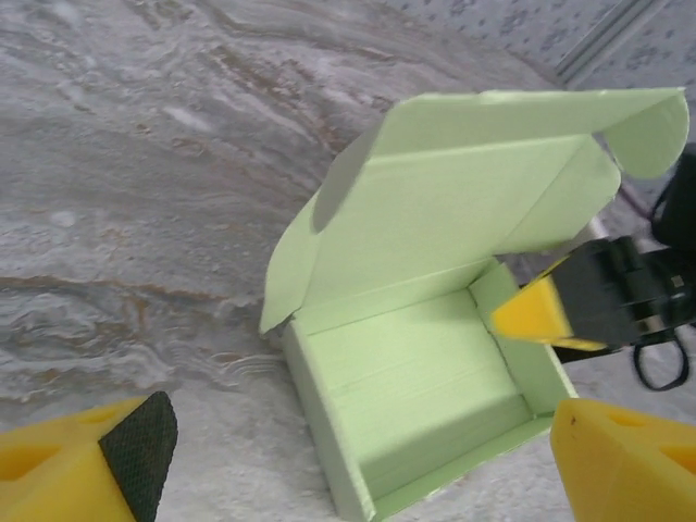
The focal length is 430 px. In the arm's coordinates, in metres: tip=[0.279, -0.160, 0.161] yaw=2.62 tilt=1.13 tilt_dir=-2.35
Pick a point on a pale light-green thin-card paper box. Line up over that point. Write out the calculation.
Pale light-green thin-card paper box: pixel (385, 280)
Spot straight below the gripper: (209, 495)
Gap right in the image ≈ 0.066 m
Gap up in the image ≈ 0.110 m
Image right, in the arm's axes = (cos(yaw), sin(yaw)) = (cos(2.62), sin(2.62)) = (-0.867, 0.498)
Image up, in the arm's axes = (-sin(yaw), cos(yaw)) = (-0.498, -0.867)
Move = gap right * image right + gap up * image up = 0.066 * (-0.867, 0.498) + 0.110 * (-0.498, -0.867) = (-0.112, -0.063) m
Goal = tip + move = (0.279, -0.160) + (-0.112, -0.063) = (0.167, -0.223) m
Length of the move = sqrt((-0.112)^2 + (-0.063)^2) = 0.129 m
Lined up already (within 0.02 m)? 0.129 >= 0.02, so no
